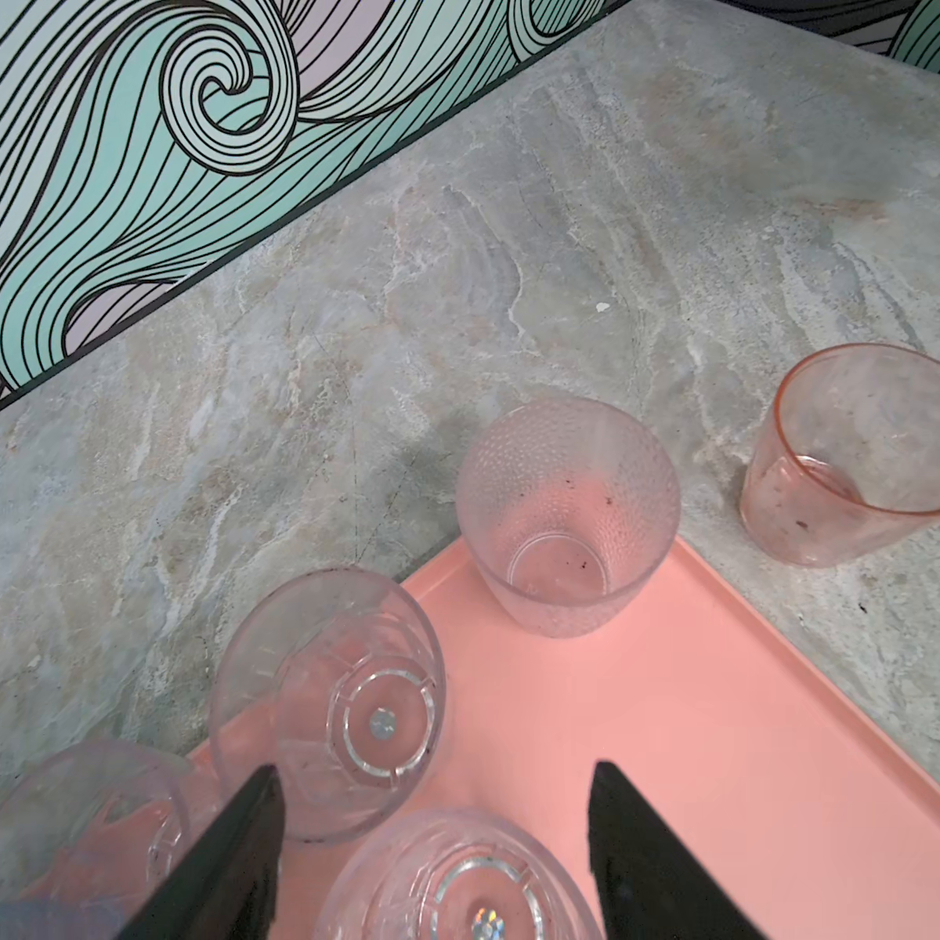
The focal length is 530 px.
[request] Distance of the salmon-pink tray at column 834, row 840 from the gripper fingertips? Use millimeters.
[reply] 211mm
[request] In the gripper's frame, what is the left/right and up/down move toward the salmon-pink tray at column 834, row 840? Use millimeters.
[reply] 158mm right / 125mm down
